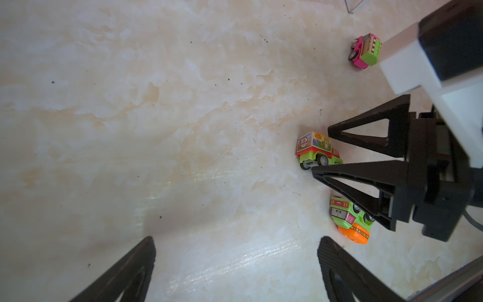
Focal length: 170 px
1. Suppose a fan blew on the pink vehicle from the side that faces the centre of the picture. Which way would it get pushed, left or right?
Right.
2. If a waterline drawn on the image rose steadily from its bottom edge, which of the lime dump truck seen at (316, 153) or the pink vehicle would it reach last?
The pink vehicle.
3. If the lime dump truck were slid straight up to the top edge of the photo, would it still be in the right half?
Yes.
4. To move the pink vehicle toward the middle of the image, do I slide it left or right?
Left.
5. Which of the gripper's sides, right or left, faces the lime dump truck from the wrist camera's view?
Right.
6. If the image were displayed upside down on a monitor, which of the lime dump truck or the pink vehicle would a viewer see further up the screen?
The lime dump truck.
